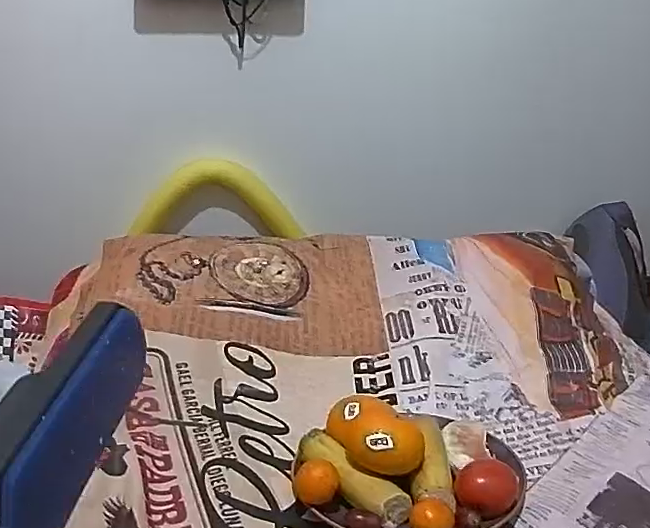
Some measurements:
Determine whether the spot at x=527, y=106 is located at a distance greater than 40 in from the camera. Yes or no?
yes

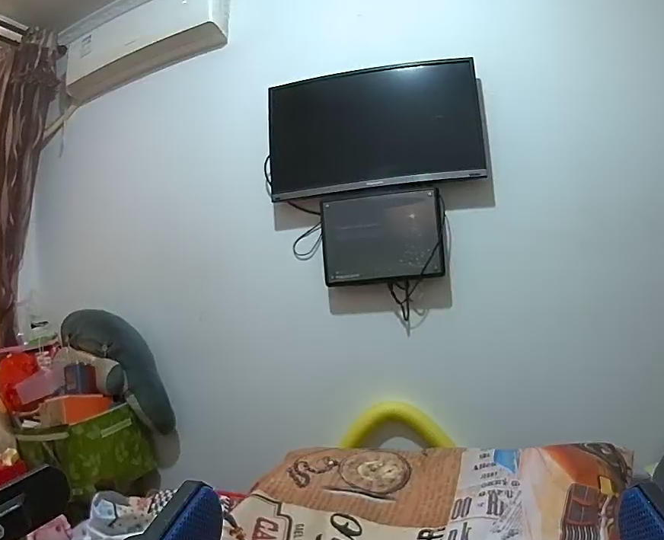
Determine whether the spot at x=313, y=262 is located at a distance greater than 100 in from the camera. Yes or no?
no

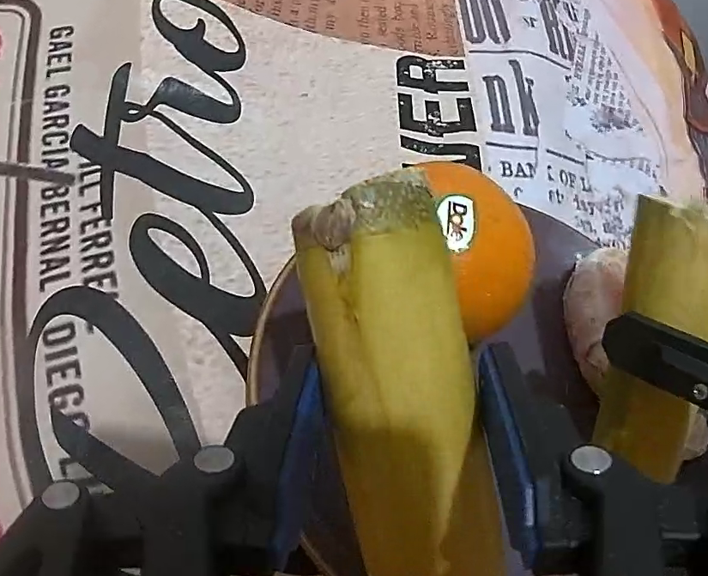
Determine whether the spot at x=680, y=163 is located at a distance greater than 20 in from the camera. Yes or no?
no

